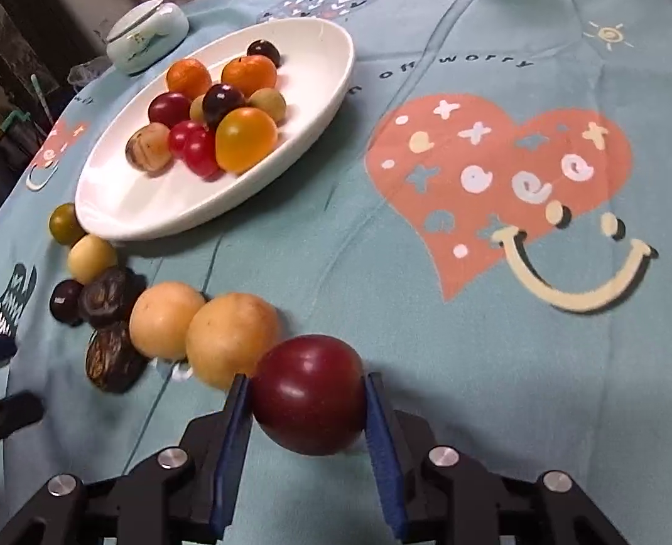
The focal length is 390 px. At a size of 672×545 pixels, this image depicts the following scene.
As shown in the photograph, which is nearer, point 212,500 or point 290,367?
point 212,500

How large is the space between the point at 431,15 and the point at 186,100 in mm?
236

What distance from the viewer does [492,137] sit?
19.8 cm

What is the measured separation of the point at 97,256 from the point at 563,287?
273 mm

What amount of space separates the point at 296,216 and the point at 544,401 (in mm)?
156

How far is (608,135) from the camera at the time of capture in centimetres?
17.0

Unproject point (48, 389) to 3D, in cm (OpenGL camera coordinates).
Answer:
(-20.5, -8.3, -21.1)

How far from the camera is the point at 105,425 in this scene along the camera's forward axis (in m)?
0.183

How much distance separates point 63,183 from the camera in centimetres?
36.8

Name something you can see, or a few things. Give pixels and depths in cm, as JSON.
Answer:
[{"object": "dark red plum", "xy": [307, 393], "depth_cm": 10.6}]

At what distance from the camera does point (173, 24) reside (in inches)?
17.93

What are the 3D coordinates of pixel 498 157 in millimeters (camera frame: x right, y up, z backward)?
(89, 63, -190)

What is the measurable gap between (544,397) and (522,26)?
0.950ft

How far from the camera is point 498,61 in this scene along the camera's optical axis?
23.0 centimetres

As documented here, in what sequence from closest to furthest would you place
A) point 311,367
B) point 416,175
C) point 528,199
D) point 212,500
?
point 212,500 < point 311,367 < point 528,199 < point 416,175

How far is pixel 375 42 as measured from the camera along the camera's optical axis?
11.60 inches

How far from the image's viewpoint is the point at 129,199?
0.917 feet

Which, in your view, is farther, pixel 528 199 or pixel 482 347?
pixel 528 199
